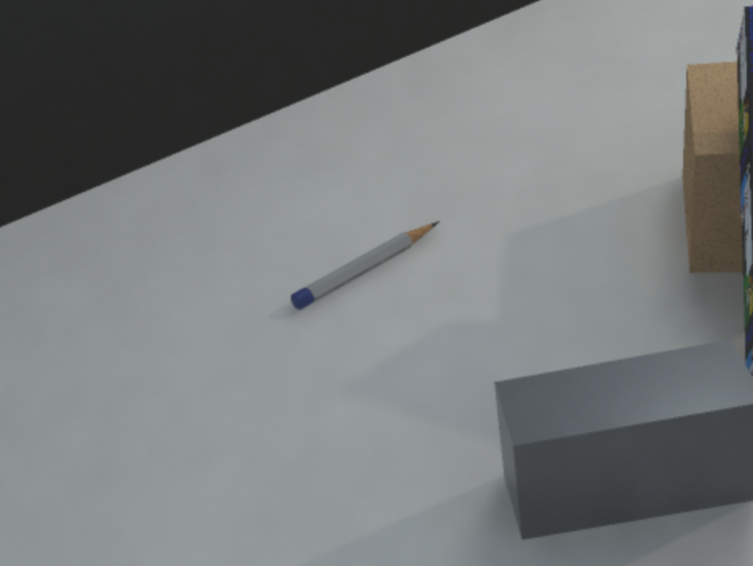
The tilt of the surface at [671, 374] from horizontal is 0 degrees.
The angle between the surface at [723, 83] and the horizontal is 0 degrees.
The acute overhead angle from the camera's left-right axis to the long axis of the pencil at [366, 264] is 36 degrees.
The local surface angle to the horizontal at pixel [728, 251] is 90 degrees.
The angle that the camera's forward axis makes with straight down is 53 degrees.
